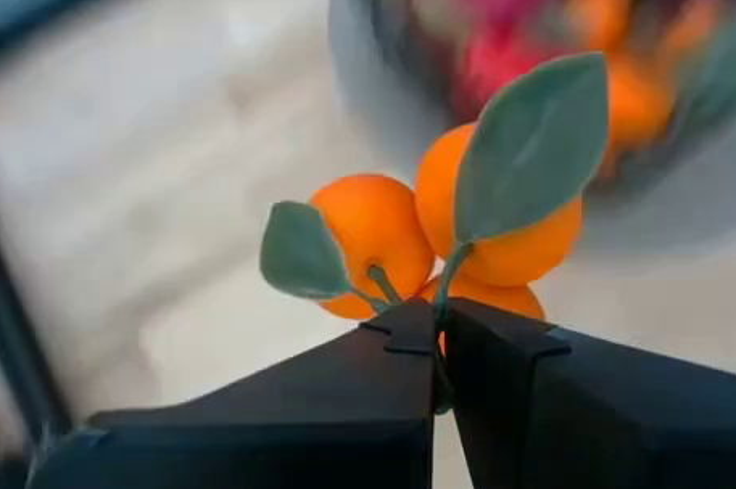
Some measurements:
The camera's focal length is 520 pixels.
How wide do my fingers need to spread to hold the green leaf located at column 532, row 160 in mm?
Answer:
27 mm or so.
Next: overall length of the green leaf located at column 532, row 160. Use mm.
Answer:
That's around 38 mm.
